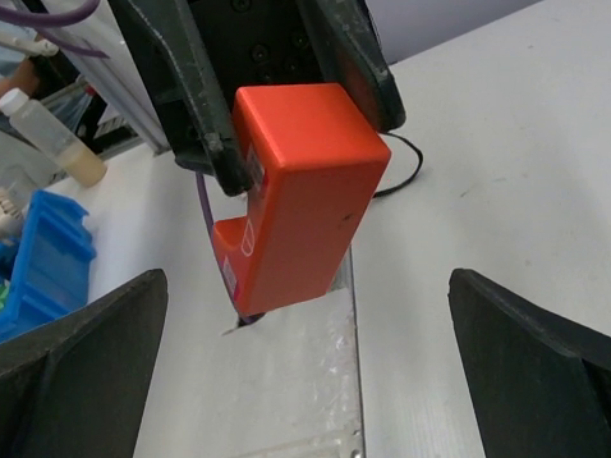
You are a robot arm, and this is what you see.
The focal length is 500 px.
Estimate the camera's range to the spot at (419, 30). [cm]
65.3 cm.
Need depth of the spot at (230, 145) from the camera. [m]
Its depth is about 0.113 m.
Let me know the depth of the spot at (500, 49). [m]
Close to 0.572 m.
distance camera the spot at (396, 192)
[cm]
50.6 cm.
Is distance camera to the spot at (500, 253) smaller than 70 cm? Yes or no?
Yes
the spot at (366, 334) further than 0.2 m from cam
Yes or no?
Yes
